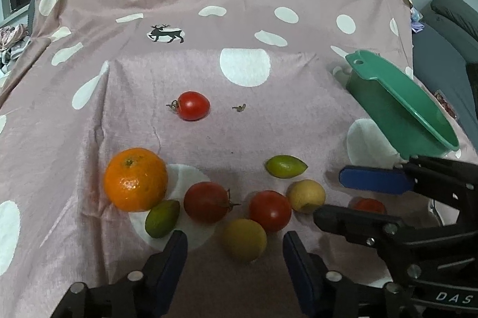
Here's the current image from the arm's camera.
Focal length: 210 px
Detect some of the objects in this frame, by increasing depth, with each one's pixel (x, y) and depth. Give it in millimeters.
1. yellow round fruit: [245, 240], 116 mm
2. small green fruit: [163, 218], 123 mm
3. red tomato: [206, 202], 128 mm
4. red tomato: [272, 210], 129 mm
5. yellow round fruit: [305, 196], 145 mm
6. small green fruit: [281, 166], 162 mm
7. red tomato: [190, 106], 173 mm

